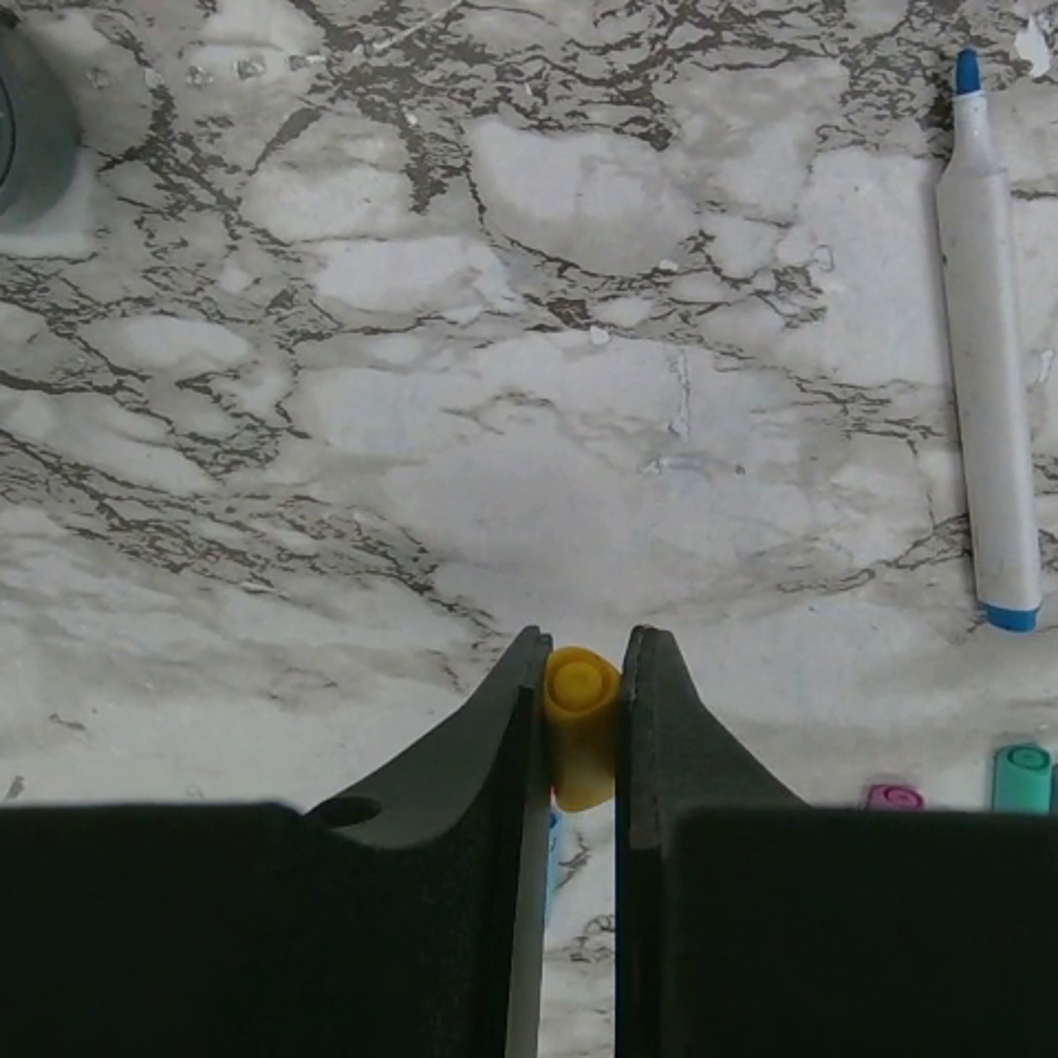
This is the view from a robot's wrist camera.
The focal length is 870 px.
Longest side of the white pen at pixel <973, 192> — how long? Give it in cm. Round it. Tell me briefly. At full length, the white pen at pixel <973, 192> measures close to 11 centimetres.
